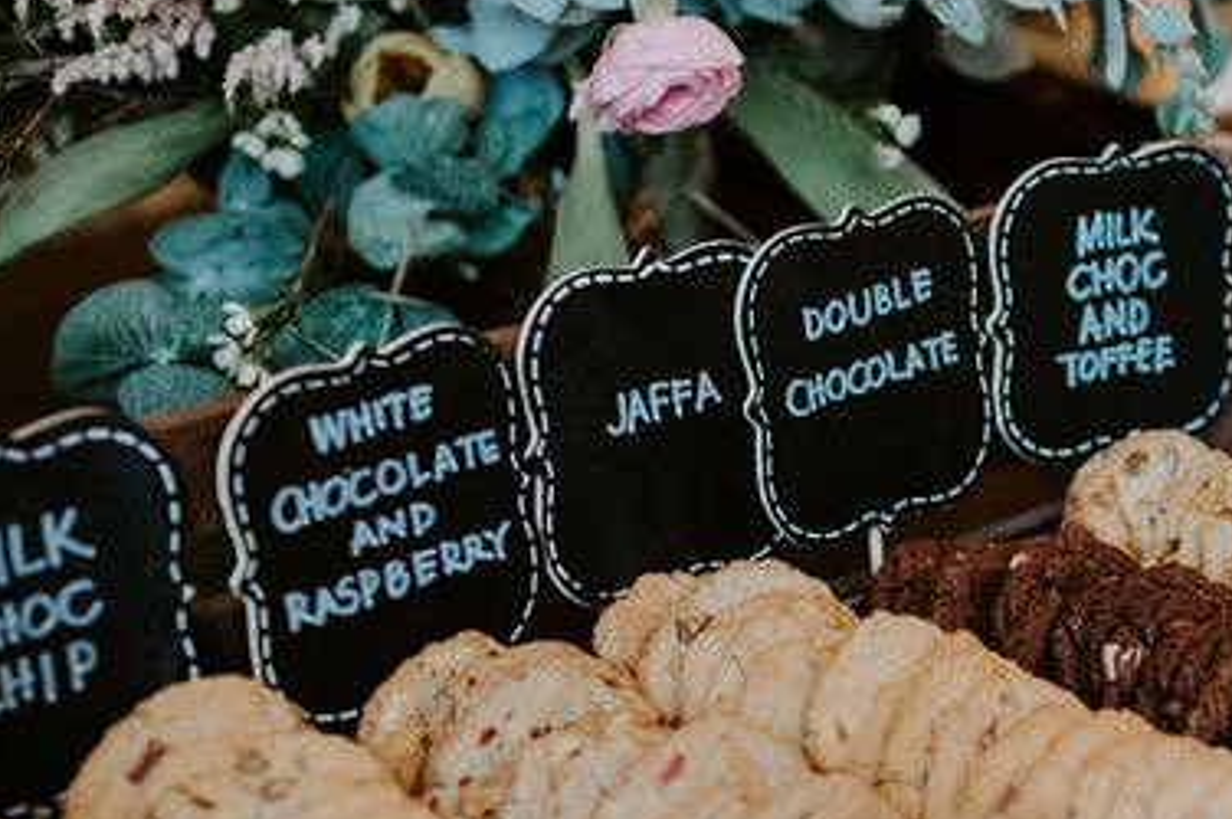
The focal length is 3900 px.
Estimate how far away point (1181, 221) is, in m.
1.222
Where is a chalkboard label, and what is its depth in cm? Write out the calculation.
Pixel: (375, 515)
Opposite edges: (296, 702), (453, 325)
Size in pixels = √((453 − 296)² + (702 − 325)²) = 408 px
Real size ≈ 11.4 cm
Distance from the camera = focal length × real size / size in pixels = 3900 × 11.4 / 408 = 109.0 cm
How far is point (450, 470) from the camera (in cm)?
110.8
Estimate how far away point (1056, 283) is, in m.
1.199
